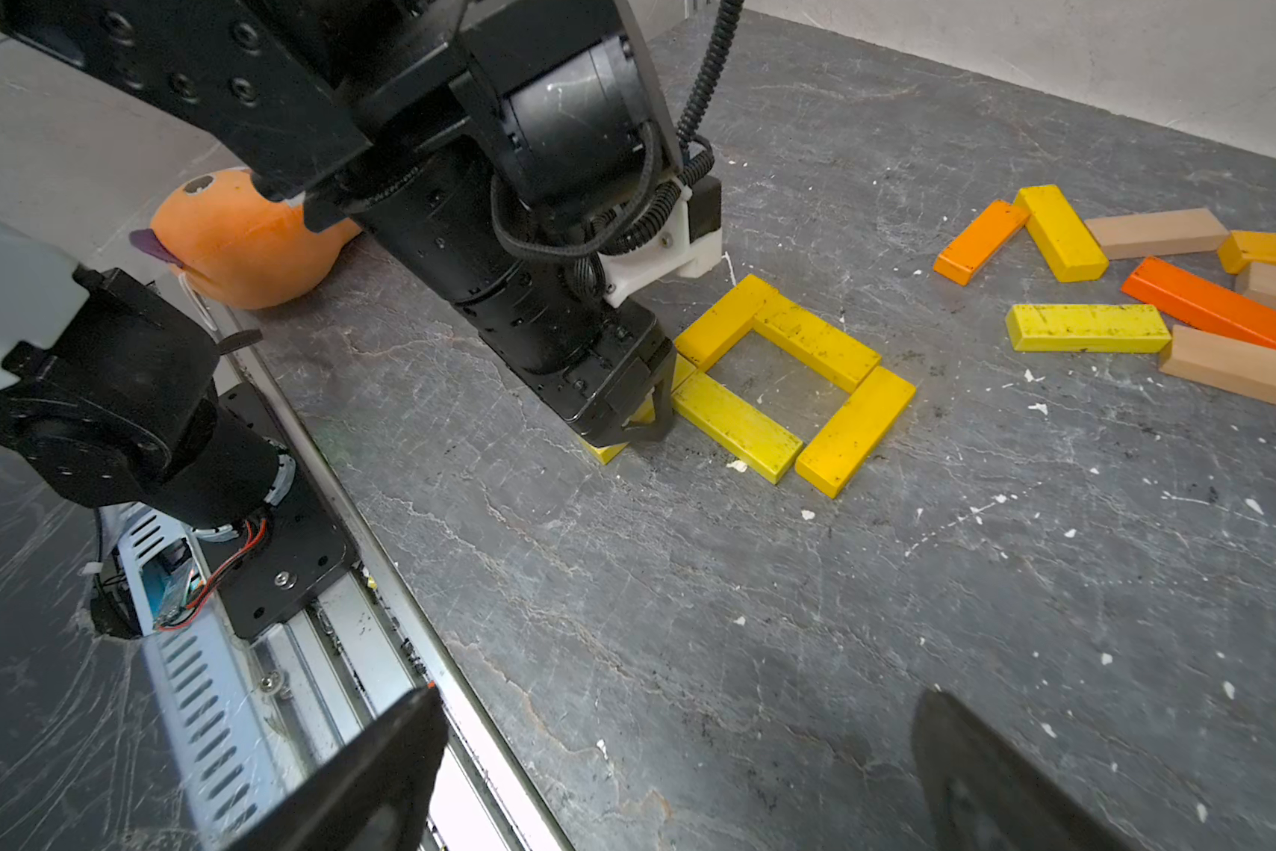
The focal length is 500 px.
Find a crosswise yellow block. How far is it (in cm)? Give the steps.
Location: (783, 321)
Endpoints: (759, 310), (868, 375)
Size in the image = √((868 − 759)² + (375 − 310)²) = 127 px
Physical size ≈ 8.9 cm
Depth = focal length × physical size / size in the image = 500 × 8.9 / 127 = 35.0 cm
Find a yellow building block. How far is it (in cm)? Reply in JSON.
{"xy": [858, 427], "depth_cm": 31.3}
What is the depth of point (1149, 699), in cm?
23.9
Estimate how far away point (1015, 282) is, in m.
0.38
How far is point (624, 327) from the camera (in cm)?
24.7
